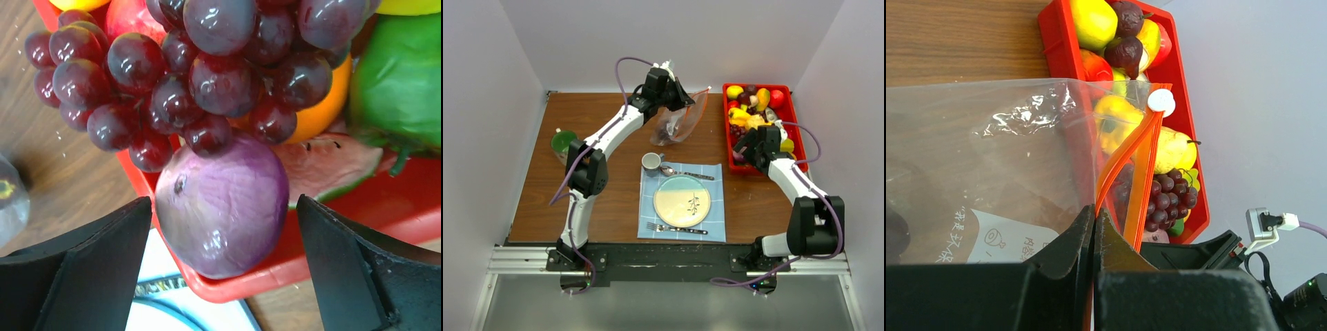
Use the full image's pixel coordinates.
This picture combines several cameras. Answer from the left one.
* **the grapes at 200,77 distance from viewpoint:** 8.4cm
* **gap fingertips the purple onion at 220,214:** 3.2cm
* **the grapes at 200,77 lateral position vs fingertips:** 0.6cm left
